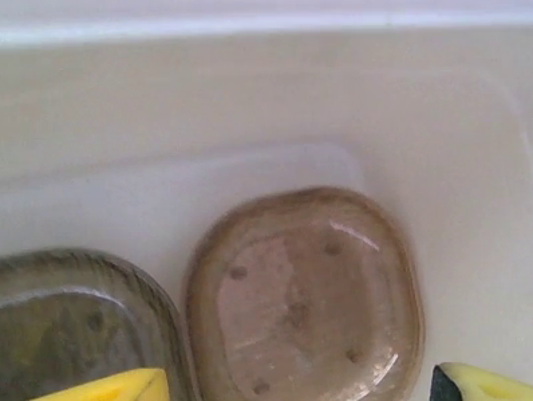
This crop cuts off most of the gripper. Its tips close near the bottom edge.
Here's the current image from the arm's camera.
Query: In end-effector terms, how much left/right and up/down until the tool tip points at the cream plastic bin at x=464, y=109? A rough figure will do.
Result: 8 centimeters to the right; 0 centimeters up
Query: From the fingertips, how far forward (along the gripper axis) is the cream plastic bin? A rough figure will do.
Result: 17 centimeters
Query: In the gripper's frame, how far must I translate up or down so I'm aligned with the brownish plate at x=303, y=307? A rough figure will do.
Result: 13 centimeters down
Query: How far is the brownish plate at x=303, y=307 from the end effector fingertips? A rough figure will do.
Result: 24 centimeters
